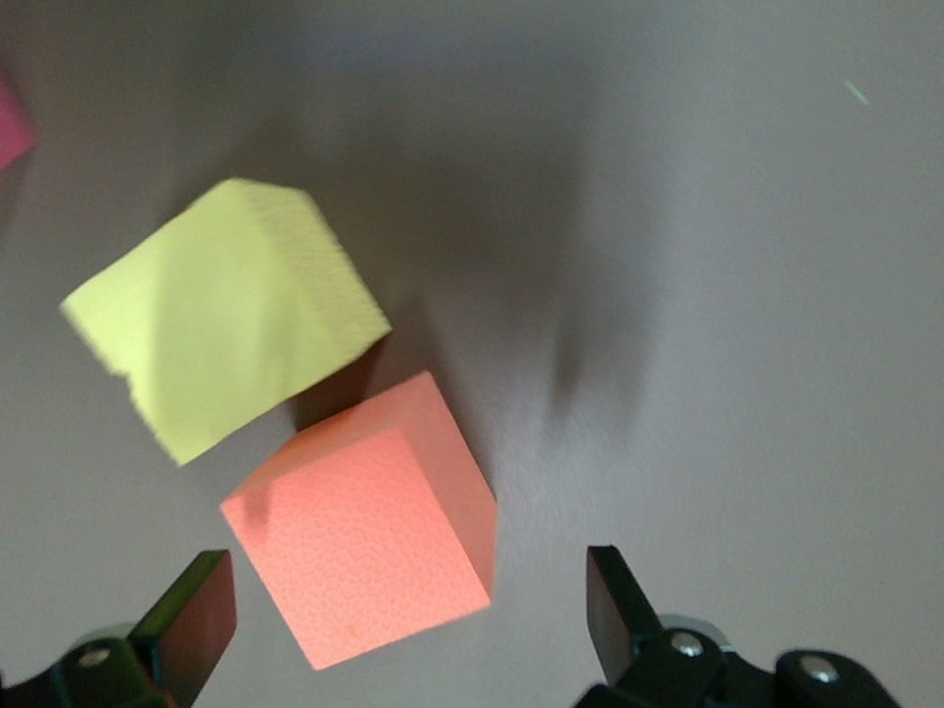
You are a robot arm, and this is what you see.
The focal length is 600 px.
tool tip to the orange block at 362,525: 1.7 centimeters
